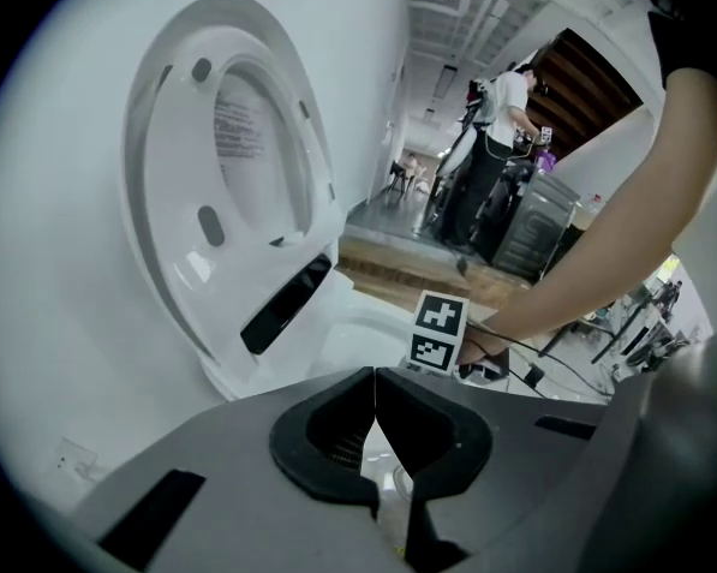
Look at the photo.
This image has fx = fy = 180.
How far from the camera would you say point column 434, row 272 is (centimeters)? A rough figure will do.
124 centimeters
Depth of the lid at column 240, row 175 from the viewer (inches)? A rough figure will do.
10 inches
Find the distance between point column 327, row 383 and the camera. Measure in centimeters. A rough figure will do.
9 centimeters
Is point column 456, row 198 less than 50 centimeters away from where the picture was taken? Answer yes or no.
no
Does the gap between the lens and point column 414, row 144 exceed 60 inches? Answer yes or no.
yes
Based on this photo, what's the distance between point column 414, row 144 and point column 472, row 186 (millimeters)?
3395 millimeters
